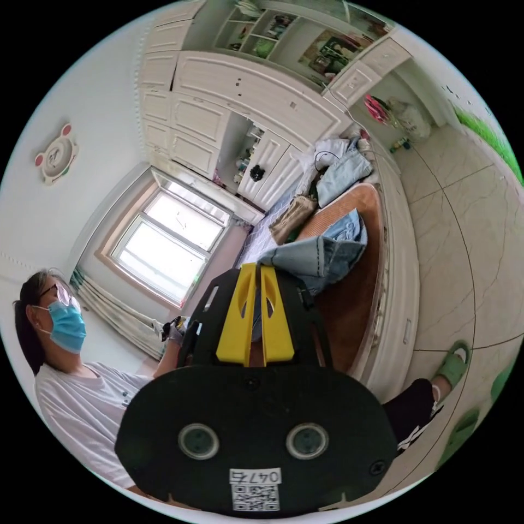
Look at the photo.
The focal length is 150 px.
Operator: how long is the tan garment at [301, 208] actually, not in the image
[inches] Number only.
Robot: 14.1
